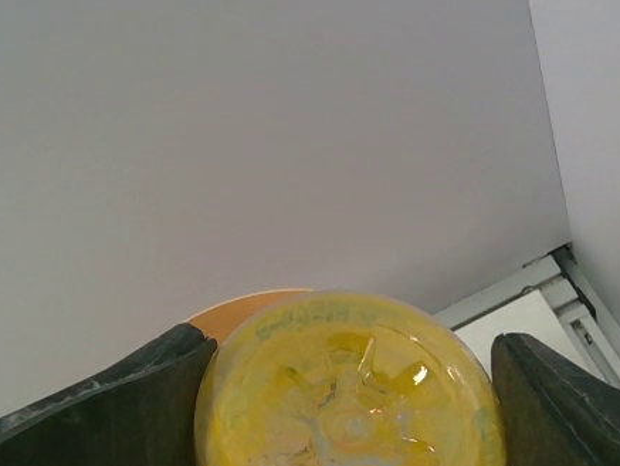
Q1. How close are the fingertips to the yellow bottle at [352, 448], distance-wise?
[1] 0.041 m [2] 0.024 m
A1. [1]

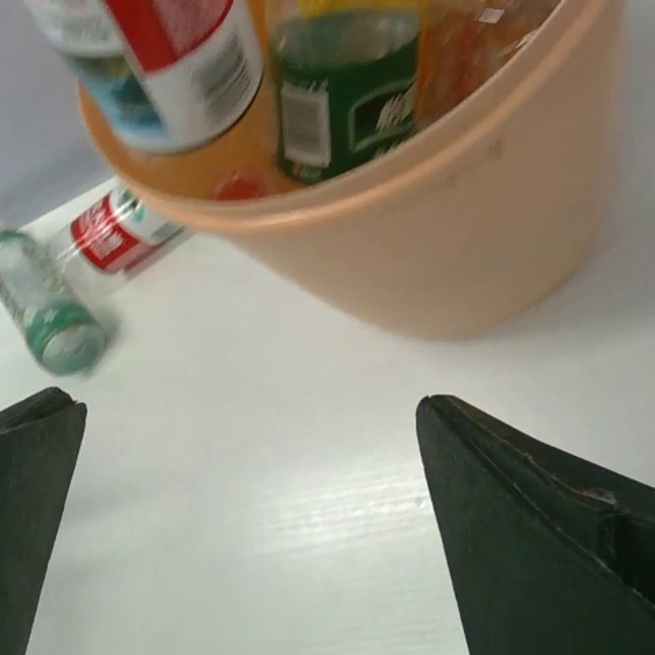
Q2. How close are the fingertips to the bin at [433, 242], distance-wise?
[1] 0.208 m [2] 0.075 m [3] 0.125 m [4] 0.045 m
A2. [3]

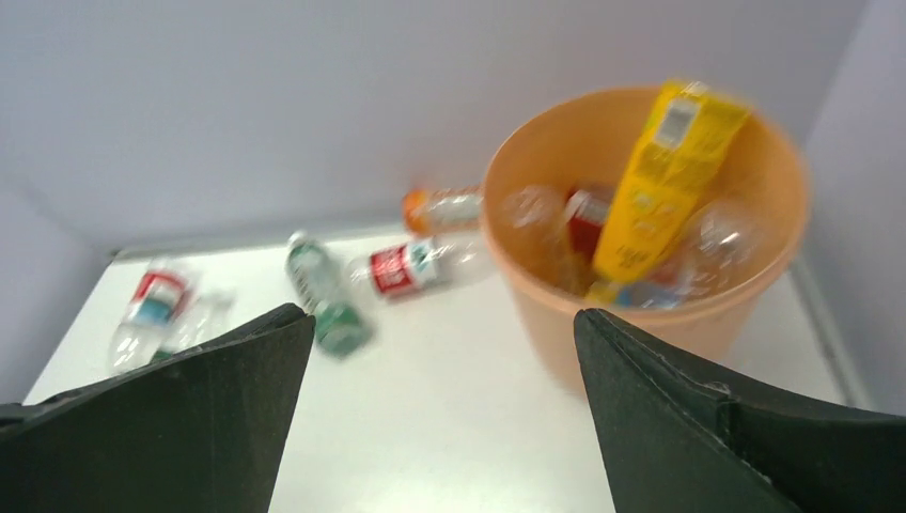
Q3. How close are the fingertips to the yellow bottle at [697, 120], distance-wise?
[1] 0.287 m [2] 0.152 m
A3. [1]

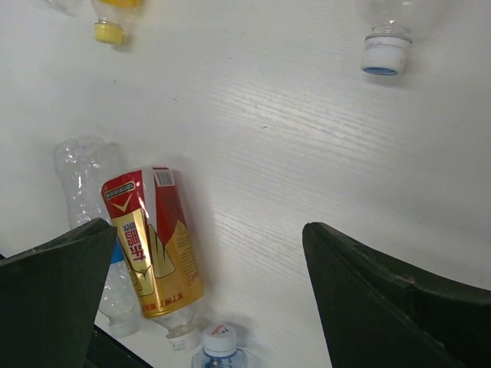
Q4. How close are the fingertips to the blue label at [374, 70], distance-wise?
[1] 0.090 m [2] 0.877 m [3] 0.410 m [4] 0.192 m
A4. [4]

